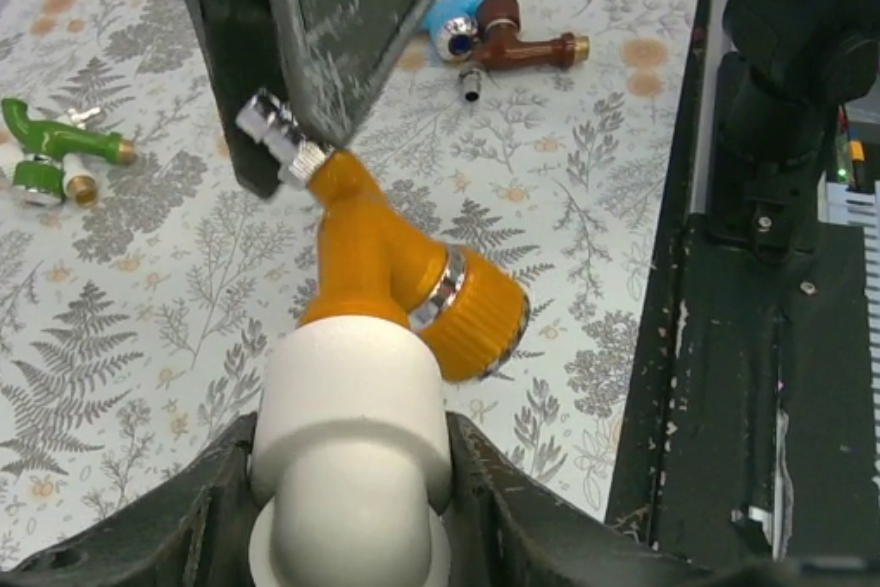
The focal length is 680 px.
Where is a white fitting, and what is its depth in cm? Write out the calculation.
Location: (351, 439)
Edges: (258, 519), (441, 523)
Span in pixels = √((441 − 258)² + (523 − 519)²) = 183 px
Physical span ≈ 3.0 cm
Depth = focal length × physical span ÷ span in pixels = 680 × 3.0 ÷ 183 = 11.1 cm
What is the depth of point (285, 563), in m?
0.103
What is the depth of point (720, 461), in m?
0.391
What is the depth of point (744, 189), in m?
0.472
